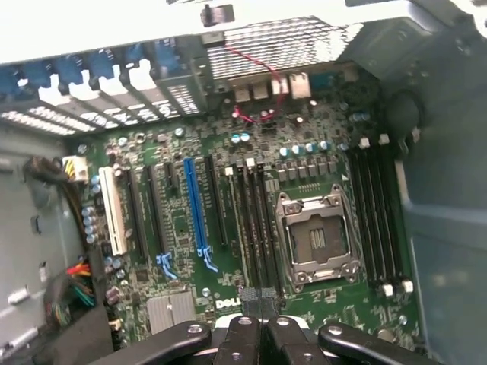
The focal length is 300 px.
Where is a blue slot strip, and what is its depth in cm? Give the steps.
Position in the image: (203, 250)
Edges: (184, 159), (209, 268)
Span in the image = sqrt((209 - 184)^2 + (268 - 159)^2) = 112 px
Physical span ≈ 11.1 cm
Distance from the camera = focal length * physical span / span in the image = 300 * 11.1 / 112 = 29.7 cm
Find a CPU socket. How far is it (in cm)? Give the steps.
Position in the image: (318, 251)
Edges: (309, 198), (325, 279)
Span in the image = sqrt((325 - 309)^2 + (279 - 198)^2) = 83 px
Physical span ≈ 8.5 cm
Distance from the camera = focal length * physical span / span in the image = 300 * 8.5 / 83 = 30.7 cm
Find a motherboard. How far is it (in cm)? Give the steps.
Position in the image: (217, 204)
Edges: (104, 253), (400, 206)
Span in the image = sqrt((400 - 104)^2 + (253 - 206)^2) = 300 px
Physical span ≈ 30.9 cm
Distance from the camera = focal length * physical span / span in the image = 300 * 30.9 / 300 = 30.9 cm
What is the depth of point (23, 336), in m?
0.21
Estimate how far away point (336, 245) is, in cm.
30.8
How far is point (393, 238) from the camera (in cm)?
30.7
